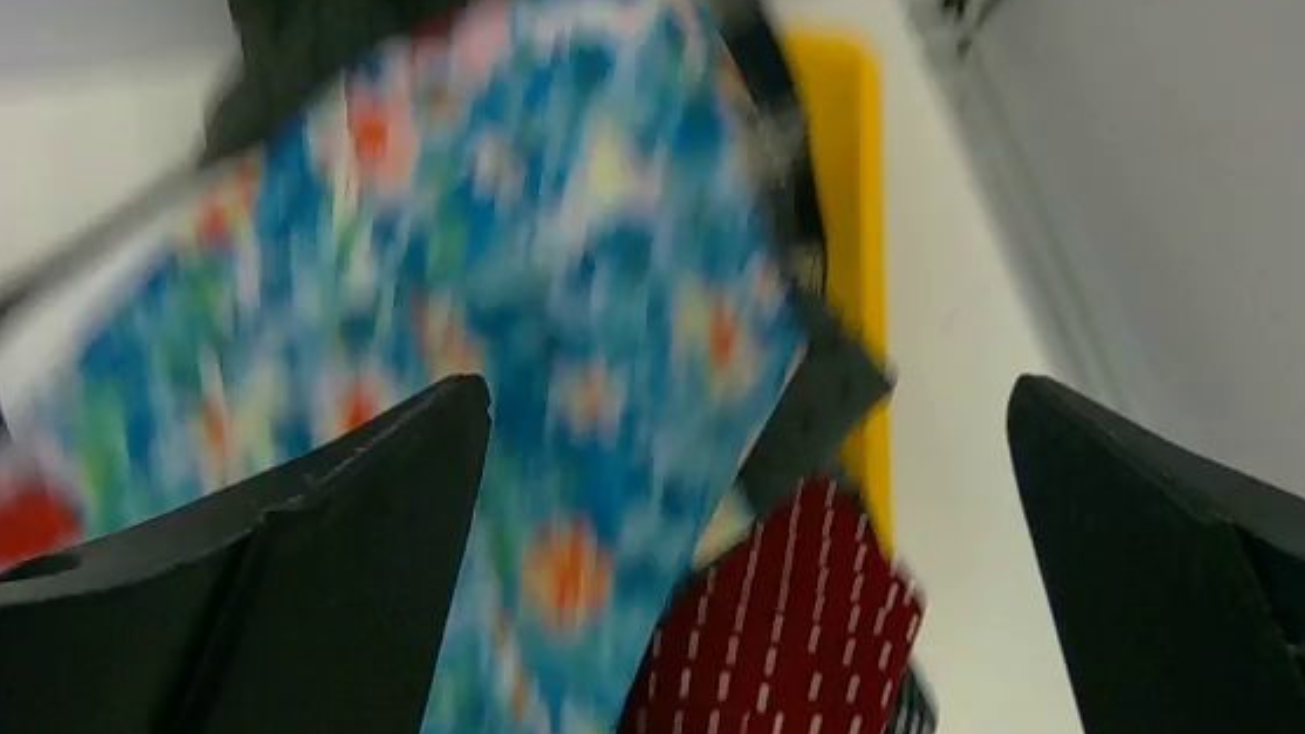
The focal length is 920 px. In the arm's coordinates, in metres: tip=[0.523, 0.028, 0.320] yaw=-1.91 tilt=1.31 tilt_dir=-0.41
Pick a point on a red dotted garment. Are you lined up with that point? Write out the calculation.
Red dotted garment: at (764, 690)
Where the gripper would land if lowered straight down: (646, 530)
Gap right in the picture ≈ 0.042 m
Gap up in the picture ≈ -0.043 m
Picture right, in the arm's axes = (cos(yaw), sin(yaw)) = (cos(-1.91), sin(-1.91)) = (-0.333, -0.943)
Picture up, in the arm's axes = (-sin(yaw), cos(yaw)) = (0.943, -0.333)
Move = gap right × picture right + gap up × picture up = 0.042 × (-0.333, -0.943) + (-0.043) × (0.943, -0.333) = (-0.055, -0.025) m
Goal = tip + move = (0.523, 0.028) + (-0.055, -0.025) = (0.468, 0.003) m
Length of the move = √((-0.055)² + (-0.025)²) = 0.060 m
Lined up (within 0.02 m)? 0.060 ≥ 0.02, so no
